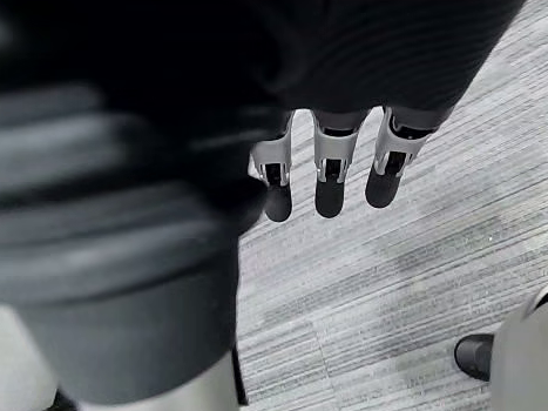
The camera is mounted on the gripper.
### Depth comparison between the spot at pixel x=262, y=261 and the spot at pixel x=403, y=189: which is farther?
The spot at pixel x=262, y=261.

### Compute the depth of the spot at pixel x=465, y=379 in camera coordinates.
About 18.4 inches.

### How much extra distance from the camera does the spot at pixel x=327, y=294 have compared with the spot at pixel x=271, y=168?
About 17.3 inches.

### Where along the depth axis is the spot at pixel x=529, y=100, counting from the camera?
About 20.4 inches.

### What is the distance between the spot at pixel x=262, y=261 and the spot at pixel x=271, y=168, measured point to point?
About 21.1 inches.

### How far is the spot at pixel x=465, y=379 from the spot at pixel x=403, y=189?
About 11.7 inches.

